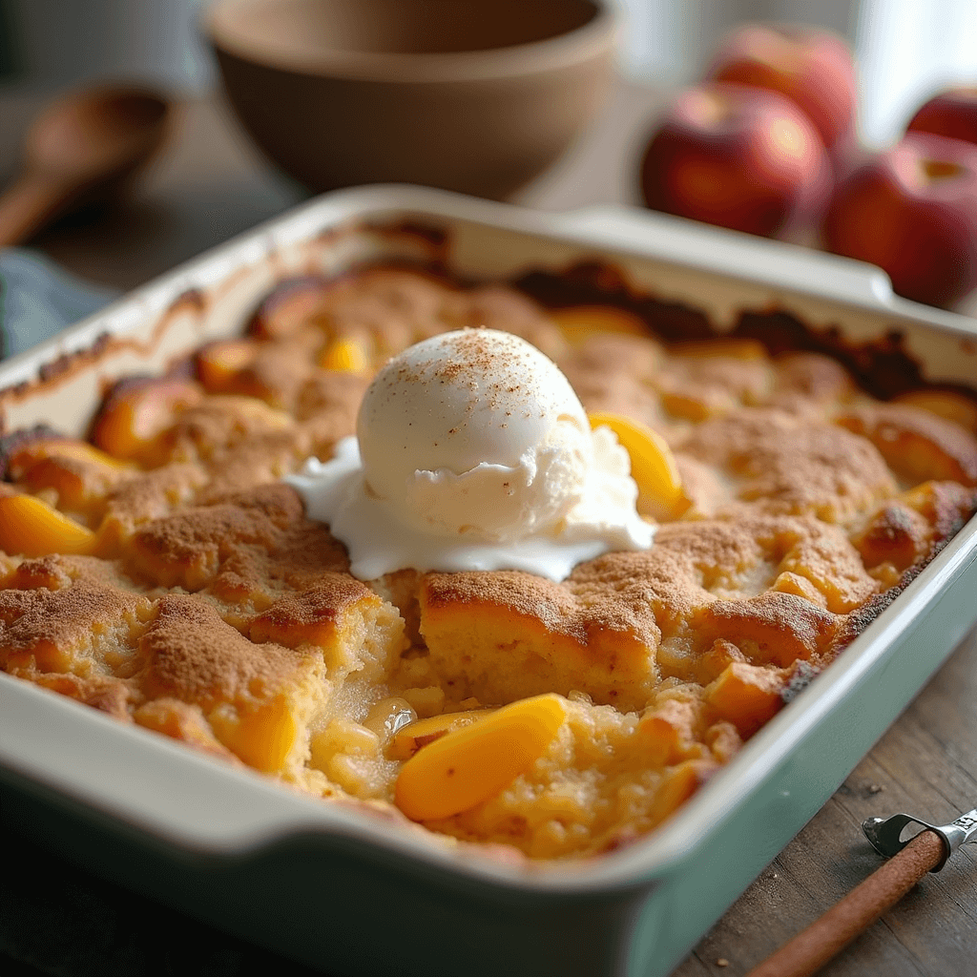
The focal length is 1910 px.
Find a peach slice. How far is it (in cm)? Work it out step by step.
Pixel: (479, 759)
Edges: (399, 806), (565, 704)
Apparent span = √((565 - 399)² + (806 - 704)²) = 195 px
Real span ≈ 4.6 cm
Distance from the camera = focal length · real span / apparent span = 1910 · 4.6 / 195 = 45.1 cm
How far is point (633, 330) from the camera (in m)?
0.64
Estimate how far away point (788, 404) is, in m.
0.59
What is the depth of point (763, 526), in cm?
52.5
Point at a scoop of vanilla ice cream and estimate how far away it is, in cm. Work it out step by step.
Pixel: (476, 467)
Edges: (288, 476), (632, 479)
Apparent span = √((632 - 288)² + (479 - 476)²) = 344 px
Real span ≈ 9.1 cm
Distance from the camera = focal length · real span / apparent span = 1910 · 9.1 / 344 = 50.5 cm
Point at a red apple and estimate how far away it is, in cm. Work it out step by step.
Pixel: (737, 160)
Edges: (647, 149), (828, 174)
Apparent span = √((828 - 647)² + (174 - 149)²) = 183 px
Real span ≈ 7.0 cm
Distance from the camera = focal length · real span / apparent span = 1910 · 7.0 / 183 = 73.1 cm
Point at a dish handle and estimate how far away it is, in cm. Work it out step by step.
Pixel: (732, 254)
Edges: (556, 216), (893, 295)
Apparent span = √((893 - 556)² + (295 - 216)²) = 346 px
Real span ≈ 11.6 cm
Distance from the camera = focal length · real span / apparent span = 1910 · 11.6 / 346 = 64.0 cm
